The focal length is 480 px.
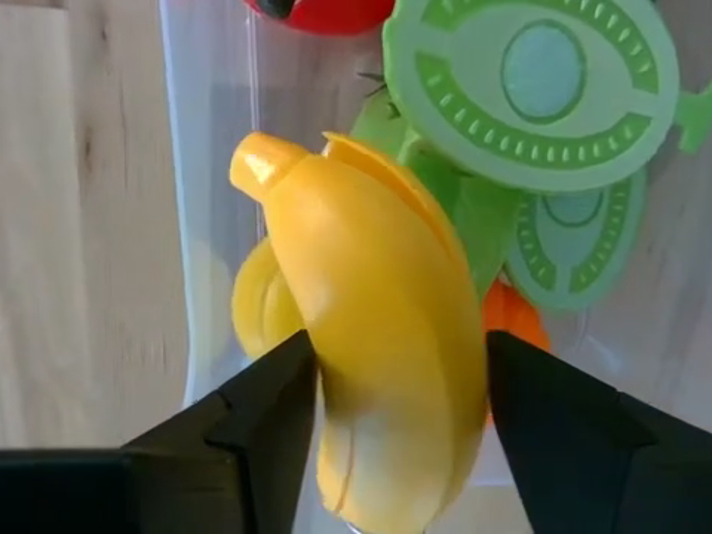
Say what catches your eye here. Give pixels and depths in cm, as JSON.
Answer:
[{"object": "yellow banana", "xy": [386, 327], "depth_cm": 8.7}, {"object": "orange", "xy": [515, 318], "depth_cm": 14.0}]

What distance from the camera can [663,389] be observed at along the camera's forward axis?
18.7 centimetres

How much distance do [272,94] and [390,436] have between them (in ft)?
0.395

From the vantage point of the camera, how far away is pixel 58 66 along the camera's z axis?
161mm

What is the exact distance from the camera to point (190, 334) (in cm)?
18.7

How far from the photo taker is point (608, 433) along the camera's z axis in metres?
0.064

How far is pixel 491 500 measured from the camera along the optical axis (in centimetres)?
20.0

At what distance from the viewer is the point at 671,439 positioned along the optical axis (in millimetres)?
60

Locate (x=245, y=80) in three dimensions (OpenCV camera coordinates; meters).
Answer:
(-0.037, -0.063, 0.163)

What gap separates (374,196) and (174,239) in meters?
0.114

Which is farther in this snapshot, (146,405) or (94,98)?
(146,405)

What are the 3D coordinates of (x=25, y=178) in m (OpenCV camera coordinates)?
(-0.117, -0.031, 0.171)

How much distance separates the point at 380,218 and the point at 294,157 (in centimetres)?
2.3

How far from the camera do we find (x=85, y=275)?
0.593 feet

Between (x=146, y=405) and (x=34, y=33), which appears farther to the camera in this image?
(x=146, y=405)

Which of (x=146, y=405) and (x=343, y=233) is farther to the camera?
(x=146, y=405)

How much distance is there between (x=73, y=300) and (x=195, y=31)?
10.8cm

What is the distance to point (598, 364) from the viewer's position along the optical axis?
18.5cm
